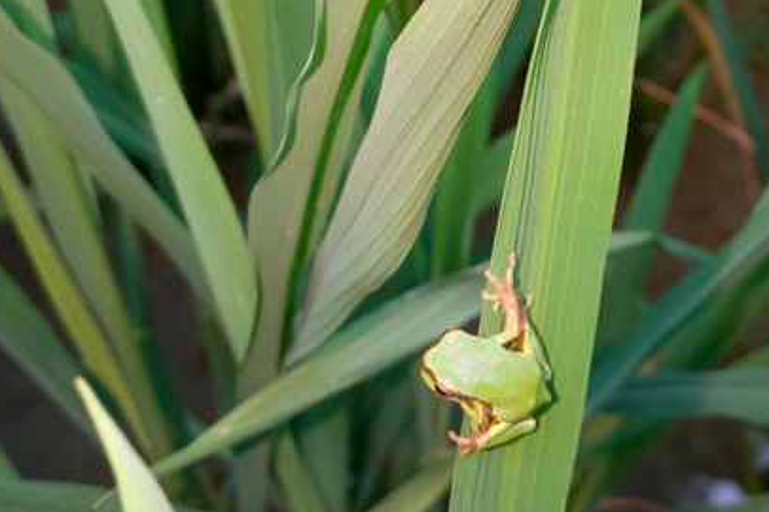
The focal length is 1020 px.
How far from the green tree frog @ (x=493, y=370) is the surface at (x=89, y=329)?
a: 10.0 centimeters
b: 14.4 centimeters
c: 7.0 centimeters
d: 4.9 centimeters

a

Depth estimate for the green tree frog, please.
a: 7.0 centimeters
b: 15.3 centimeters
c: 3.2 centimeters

b

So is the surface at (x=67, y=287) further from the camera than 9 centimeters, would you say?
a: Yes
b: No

a

